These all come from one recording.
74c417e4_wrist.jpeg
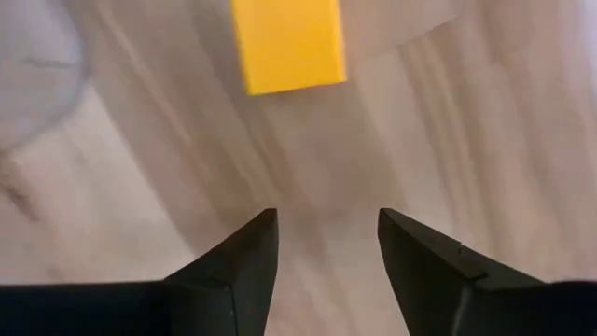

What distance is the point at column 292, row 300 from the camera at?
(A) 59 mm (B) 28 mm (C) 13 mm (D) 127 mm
(D)
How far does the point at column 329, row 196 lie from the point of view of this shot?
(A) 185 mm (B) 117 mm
(B)
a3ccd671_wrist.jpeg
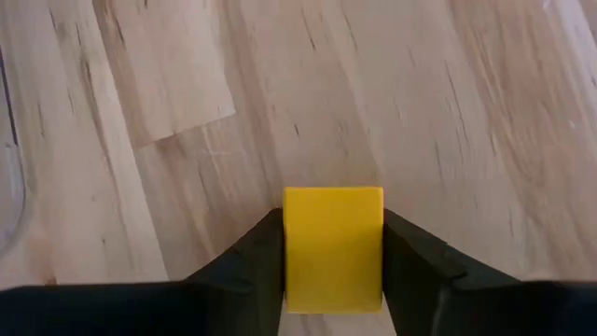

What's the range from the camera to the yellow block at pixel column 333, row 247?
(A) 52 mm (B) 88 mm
(B)
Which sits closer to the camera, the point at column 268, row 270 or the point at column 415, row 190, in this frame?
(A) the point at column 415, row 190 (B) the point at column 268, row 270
(B)
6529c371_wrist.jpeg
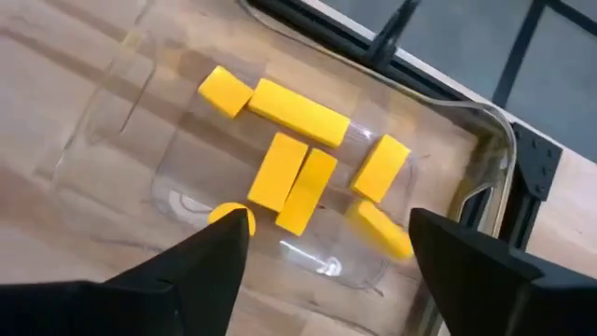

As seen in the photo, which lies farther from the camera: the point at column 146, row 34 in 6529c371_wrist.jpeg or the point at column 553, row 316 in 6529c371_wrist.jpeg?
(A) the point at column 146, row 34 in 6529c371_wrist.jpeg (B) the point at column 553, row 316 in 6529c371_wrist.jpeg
(A)
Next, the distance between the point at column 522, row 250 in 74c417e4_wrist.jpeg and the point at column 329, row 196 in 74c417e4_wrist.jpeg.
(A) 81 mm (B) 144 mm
(A)
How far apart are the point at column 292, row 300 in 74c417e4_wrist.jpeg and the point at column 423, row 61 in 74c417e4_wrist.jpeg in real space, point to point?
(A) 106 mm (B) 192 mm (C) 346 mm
(A)
